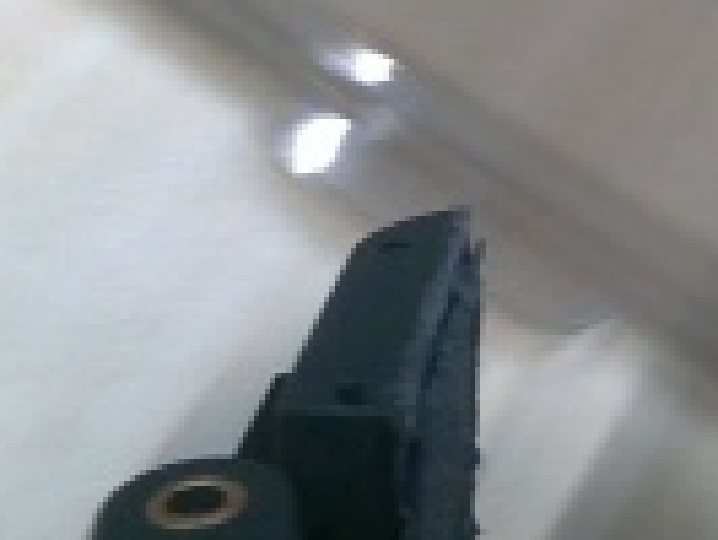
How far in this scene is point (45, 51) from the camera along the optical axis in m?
0.15

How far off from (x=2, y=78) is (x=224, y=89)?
0.082 ft

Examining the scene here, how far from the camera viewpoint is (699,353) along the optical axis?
13.1 centimetres

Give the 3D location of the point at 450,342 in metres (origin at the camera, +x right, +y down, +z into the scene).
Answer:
(0.007, 0.005, 0.086)

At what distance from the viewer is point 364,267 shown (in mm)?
90

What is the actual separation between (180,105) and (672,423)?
0.225 ft

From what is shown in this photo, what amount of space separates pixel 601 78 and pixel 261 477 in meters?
0.09

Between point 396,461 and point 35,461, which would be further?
point 35,461

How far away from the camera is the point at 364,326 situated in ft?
0.27

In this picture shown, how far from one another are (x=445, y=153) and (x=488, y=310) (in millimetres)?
21

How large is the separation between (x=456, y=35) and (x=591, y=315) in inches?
1.65

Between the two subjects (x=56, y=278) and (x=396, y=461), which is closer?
(x=396, y=461)

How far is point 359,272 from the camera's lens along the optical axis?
90 mm

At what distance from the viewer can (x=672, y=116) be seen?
0.15 m

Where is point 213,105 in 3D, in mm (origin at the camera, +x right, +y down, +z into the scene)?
(-16, -20, 145)

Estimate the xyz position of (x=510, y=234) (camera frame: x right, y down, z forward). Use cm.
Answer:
(1.8, -0.4, 13.7)

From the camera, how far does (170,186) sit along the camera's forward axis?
0.459ft

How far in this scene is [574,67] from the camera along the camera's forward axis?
0.15 m

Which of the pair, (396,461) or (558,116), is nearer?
(396,461)

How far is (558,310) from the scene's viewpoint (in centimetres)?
13.3
